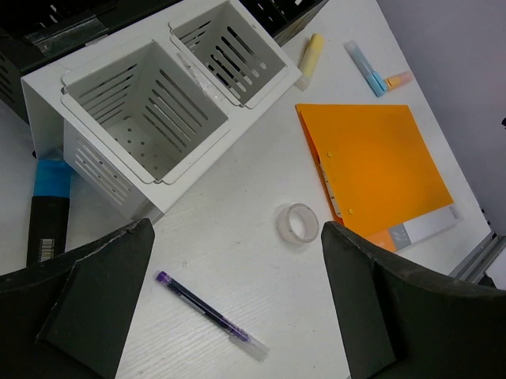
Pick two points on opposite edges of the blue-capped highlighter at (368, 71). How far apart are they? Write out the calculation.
True size ~ 11.8 cm
Edges: (349, 42), (383, 93)
Size in the image = sqrt((383 - 349)**2 + (93 - 42)**2) = 61 px
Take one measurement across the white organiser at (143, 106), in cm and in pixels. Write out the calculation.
True size ~ 10.5 cm
Edges: (100, 41), (218, 157)
Size in the image = sqrt((218 - 100)**2 + (157 - 41)**2) = 165 px
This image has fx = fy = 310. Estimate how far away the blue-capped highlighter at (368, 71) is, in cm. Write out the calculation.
Depth = focal length * true size / size in the image = 310 * 11.8 / 61 = 60.0 cm
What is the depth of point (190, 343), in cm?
29.1
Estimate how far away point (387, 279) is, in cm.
8.0
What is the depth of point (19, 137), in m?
0.270
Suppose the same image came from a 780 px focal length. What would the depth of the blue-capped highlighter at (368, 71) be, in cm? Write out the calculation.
Depth = focal length * true size / size in the image = 780 * 11.8 / 61 = 150.9 cm
